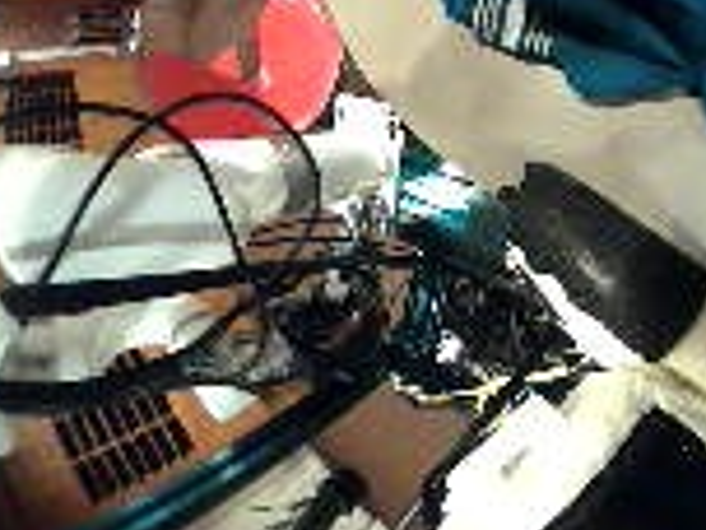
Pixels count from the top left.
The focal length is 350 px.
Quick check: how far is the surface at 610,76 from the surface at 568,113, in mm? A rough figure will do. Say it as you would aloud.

fifty-six millimetres

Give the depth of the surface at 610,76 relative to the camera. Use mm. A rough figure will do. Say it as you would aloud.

one hundred seventy-nine millimetres

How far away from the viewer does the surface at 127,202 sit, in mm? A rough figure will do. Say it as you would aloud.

two hundred fifty-one millimetres

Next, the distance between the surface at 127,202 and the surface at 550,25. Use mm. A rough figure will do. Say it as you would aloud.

three hundred forty-five millimetres

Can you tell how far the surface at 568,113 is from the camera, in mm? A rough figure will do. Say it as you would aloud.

two hundred thirty-five millimetres

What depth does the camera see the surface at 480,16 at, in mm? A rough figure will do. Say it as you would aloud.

two hundred twenty-three millimetres

